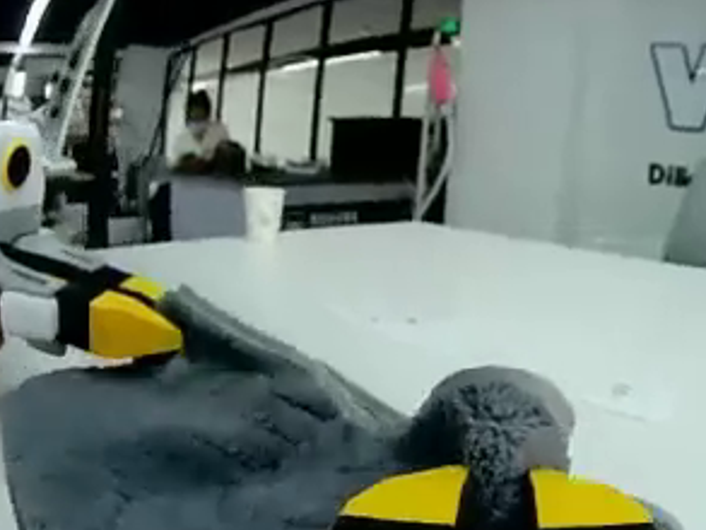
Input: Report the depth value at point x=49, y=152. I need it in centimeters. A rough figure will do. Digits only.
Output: 60
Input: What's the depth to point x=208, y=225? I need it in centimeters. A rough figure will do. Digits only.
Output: 264
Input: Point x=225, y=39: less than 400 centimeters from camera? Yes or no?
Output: No
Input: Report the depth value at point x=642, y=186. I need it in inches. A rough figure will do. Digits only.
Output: 102
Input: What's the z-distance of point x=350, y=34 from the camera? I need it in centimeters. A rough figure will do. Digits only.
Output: 469
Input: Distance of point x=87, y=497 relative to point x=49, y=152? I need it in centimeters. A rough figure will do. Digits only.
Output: 59
